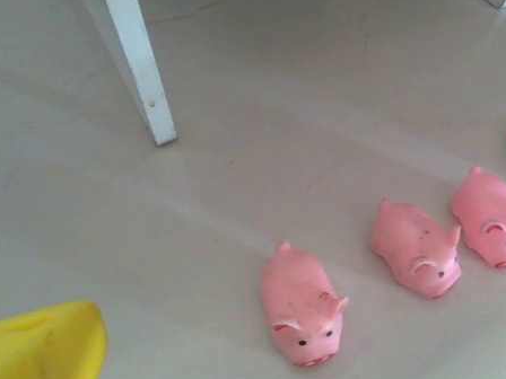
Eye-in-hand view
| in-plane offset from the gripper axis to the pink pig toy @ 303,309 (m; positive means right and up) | -0.01, -0.06 |
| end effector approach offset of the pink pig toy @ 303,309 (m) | 0.06 |
